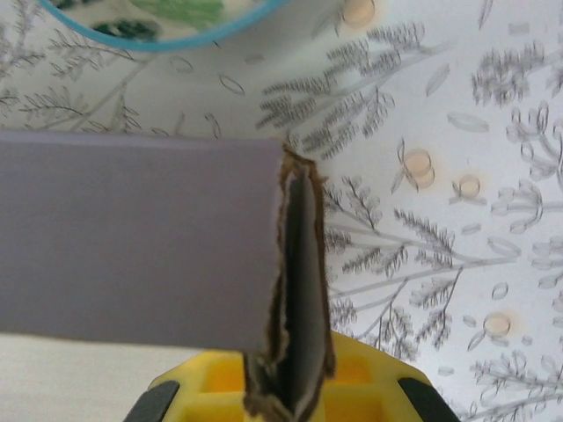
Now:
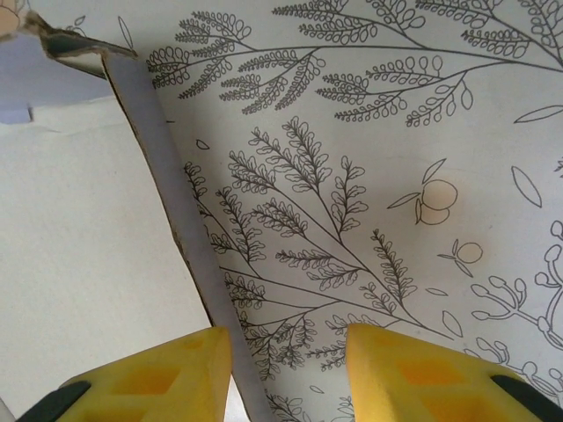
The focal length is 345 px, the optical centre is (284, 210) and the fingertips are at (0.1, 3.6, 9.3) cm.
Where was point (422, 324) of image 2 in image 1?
[481, 259]
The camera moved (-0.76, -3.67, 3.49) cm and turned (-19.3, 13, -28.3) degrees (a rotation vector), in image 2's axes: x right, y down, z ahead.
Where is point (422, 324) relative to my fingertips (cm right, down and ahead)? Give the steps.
Match in image 1: (481, 259)
Lens distortion: small
With the camera's turn undone = (481, 259) rotated by (19.3, -13, 28.3) degrees = (372, 207)
Shift in y = 207 − 324 = -117 px
Pixels from centre = 207 − 210 = -3 px
Depth = (focal length × move down − pixels from centre × move ahead) / shift = (345 × (-3.67) − (-3) × 3.49) / (-117) = (-1266.15 − (-10.47)) / (-117) = -1255.68 / (-117) = 10.7 cm
Right of the camera = (x − centre x) × depth / focal length = (422 − 284) × 10.7 / 345 = 4.3 cm
Down from the camera = (y − centre y) × depth / focal length = (324 − 210) × 10.7 / 345 = 3.5 cm
Offset = (right, down, depth) − fingertips = (4.3, 3.5, 10.7) − (0.1, 3.6, 9.3) = (4.2, -0.1, 1.4) cm
Between the fingers? maybe
